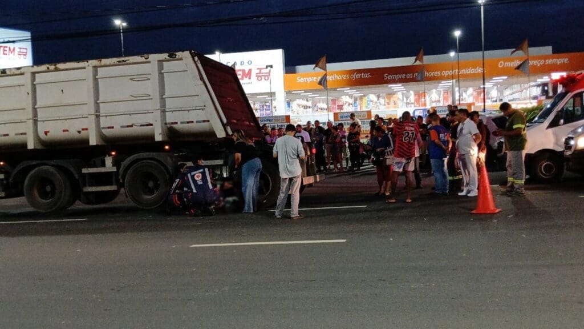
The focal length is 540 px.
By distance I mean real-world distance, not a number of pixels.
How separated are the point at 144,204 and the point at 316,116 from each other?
25285mm

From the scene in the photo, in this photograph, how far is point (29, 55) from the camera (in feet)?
142

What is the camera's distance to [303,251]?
6961mm

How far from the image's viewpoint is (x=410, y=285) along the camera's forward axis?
530cm

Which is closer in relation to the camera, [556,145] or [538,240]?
[538,240]

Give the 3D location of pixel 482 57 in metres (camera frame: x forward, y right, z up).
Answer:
(36.72, 13.00, 7.27)

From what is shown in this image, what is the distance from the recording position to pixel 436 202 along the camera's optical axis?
34.3 ft

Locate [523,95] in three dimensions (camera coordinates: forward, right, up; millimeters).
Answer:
(36531, 15763, 4711)

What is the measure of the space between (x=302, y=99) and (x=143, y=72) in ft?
98.2

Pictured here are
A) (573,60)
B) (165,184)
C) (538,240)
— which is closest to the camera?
(538,240)

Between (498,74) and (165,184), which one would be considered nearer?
(165,184)

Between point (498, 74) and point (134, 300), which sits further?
point (498, 74)

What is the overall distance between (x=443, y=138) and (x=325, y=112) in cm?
2943

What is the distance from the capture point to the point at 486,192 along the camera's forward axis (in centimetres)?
888

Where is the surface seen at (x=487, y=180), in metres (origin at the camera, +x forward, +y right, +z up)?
(8.84, 3.21, -0.27)

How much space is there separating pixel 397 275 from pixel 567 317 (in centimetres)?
175

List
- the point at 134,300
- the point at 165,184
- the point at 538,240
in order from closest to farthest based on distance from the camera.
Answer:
the point at 134,300
the point at 538,240
the point at 165,184

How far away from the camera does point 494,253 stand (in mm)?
6328

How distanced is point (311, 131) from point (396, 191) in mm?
8079

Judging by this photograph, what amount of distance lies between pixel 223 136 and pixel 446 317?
23.1ft

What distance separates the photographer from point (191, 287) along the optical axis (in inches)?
221

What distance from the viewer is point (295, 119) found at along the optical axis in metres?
36.8

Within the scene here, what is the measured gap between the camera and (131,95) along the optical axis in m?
11.1
